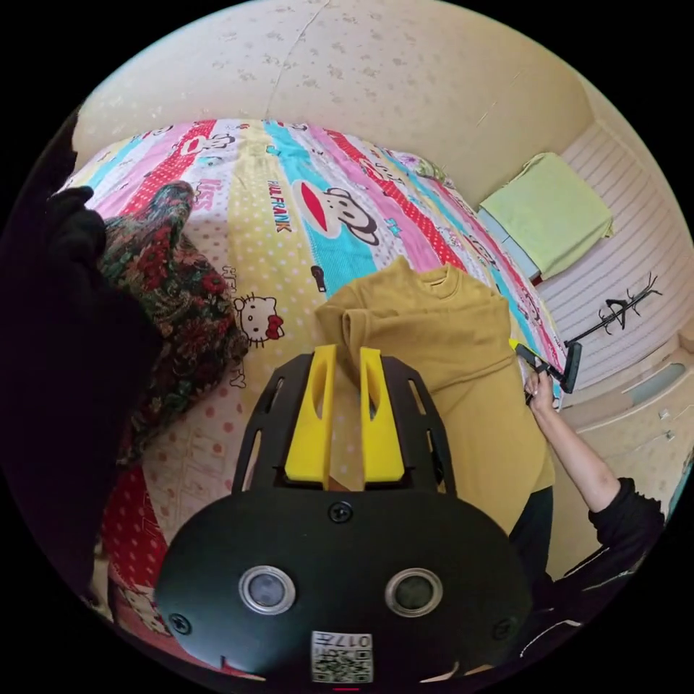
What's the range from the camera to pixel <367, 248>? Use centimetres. 35.4 cm.
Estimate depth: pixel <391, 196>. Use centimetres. 56.7 cm.
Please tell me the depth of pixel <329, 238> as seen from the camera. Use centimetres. 31.4 cm.
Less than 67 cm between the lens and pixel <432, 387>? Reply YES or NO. YES.
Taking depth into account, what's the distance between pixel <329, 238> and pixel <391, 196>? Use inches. 18.2 in.
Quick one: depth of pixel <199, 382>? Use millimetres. 140 mm.
